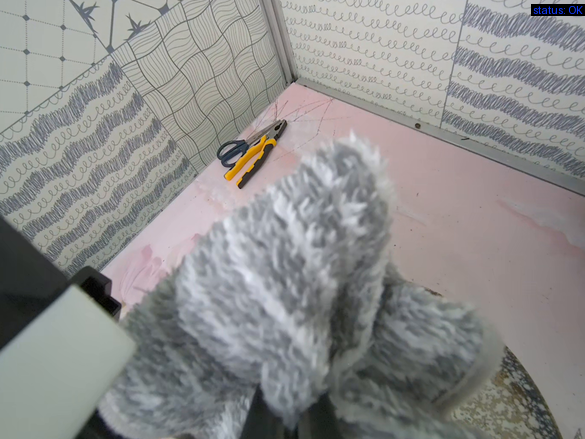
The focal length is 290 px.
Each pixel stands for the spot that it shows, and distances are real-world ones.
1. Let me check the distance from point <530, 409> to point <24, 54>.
0.684 meters
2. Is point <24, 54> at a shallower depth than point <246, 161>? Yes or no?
yes
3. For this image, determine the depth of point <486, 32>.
0.380 meters
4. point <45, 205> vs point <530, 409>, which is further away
point <45, 205>
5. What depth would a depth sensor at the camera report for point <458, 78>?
0.453 meters
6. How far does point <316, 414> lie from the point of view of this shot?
0.068 meters
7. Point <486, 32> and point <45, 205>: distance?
0.727 meters
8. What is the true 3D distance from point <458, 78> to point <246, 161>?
0.397 meters
